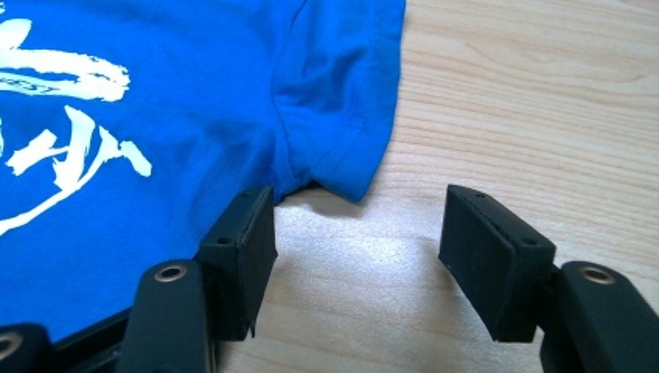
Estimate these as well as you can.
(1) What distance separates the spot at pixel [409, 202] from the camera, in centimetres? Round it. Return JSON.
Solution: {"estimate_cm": 12}
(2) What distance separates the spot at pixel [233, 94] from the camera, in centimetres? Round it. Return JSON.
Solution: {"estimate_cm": 15}
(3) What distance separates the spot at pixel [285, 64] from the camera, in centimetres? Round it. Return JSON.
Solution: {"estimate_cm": 16}
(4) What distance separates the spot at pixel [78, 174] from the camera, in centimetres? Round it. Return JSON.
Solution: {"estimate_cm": 13}
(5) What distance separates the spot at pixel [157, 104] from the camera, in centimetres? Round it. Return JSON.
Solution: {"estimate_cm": 15}
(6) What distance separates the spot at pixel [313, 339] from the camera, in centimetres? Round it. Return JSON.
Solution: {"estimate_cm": 10}
